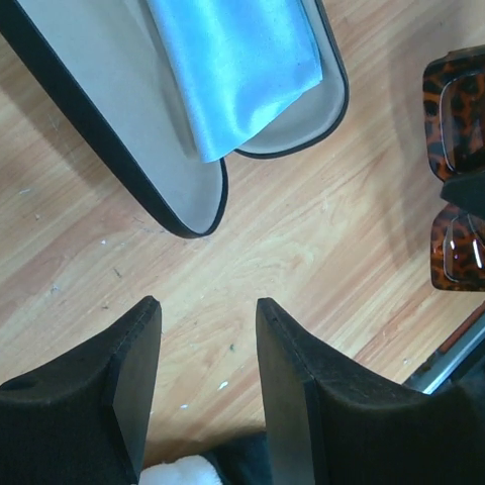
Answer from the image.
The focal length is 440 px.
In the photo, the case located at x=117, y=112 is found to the left of the gripper.
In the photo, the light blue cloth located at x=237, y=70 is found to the right of the gripper.
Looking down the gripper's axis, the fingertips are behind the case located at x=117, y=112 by 4.1 cm.
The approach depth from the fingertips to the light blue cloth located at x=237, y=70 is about 8.3 cm.
